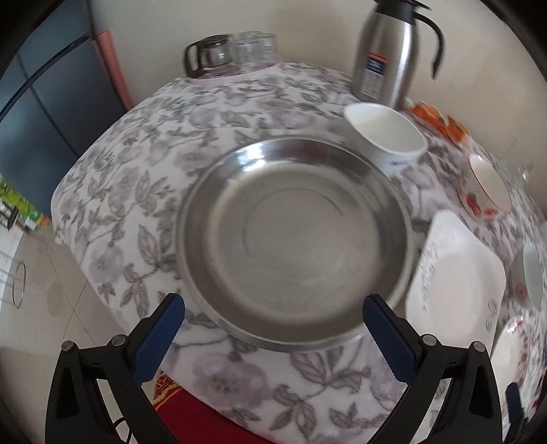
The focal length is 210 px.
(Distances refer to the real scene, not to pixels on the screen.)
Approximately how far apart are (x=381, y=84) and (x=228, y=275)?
41.6 cm

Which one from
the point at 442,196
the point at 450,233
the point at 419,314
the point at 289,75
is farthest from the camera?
the point at 289,75

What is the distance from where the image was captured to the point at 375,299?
0.09m

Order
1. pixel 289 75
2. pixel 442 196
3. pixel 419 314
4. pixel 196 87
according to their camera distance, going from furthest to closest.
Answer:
pixel 289 75
pixel 196 87
pixel 442 196
pixel 419 314

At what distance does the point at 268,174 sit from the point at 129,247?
0.20 m

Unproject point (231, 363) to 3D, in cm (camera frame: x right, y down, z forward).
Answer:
(-3.7, 12.4, 15.3)

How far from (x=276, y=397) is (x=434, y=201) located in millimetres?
333

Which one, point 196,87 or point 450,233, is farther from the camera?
point 196,87

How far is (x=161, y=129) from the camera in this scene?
33.7 centimetres

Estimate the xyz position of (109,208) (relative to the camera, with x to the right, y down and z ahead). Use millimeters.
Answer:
(-233, -23, 233)

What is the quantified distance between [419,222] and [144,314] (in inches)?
13.61

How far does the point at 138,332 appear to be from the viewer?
64 millimetres

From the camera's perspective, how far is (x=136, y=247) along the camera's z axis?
0.679ft

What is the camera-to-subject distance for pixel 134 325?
0.522 feet

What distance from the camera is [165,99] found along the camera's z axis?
41.9 centimetres

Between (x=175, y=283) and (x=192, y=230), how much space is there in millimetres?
61

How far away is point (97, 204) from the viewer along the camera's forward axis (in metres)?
0.24

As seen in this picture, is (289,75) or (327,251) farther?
(289,75)

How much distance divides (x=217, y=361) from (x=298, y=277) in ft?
0.37

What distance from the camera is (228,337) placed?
0.17 metres

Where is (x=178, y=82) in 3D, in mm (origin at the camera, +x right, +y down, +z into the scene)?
(-289, -434, 494)

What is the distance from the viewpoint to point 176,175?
10.59 inches

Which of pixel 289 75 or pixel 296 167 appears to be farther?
pixel 289 75
